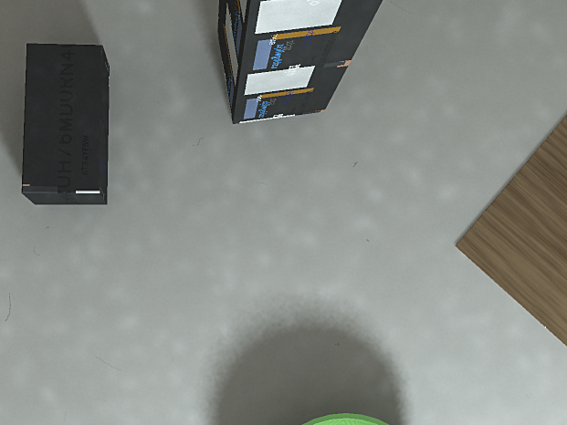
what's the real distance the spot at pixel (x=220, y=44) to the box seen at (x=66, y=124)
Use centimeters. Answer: 12.1 centimetres
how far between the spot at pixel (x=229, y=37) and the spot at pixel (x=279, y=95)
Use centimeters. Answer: 5.0 centimetres
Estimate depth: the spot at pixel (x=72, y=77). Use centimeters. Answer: 51.0 centimetres
